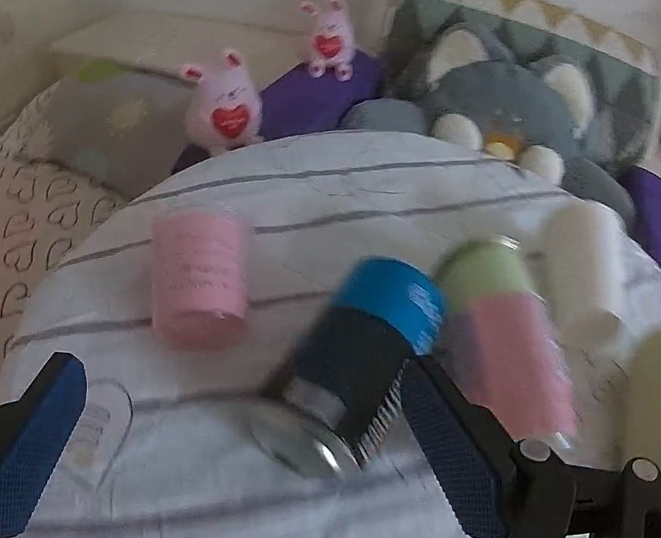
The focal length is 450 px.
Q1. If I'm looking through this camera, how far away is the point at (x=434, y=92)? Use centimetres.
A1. 84.5

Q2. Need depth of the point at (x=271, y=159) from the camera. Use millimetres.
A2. 390

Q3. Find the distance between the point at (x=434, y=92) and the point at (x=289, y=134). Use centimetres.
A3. 34.0

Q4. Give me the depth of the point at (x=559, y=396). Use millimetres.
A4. 198

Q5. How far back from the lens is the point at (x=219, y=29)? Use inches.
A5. 50.8

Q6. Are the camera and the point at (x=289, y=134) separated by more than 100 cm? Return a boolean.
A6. false

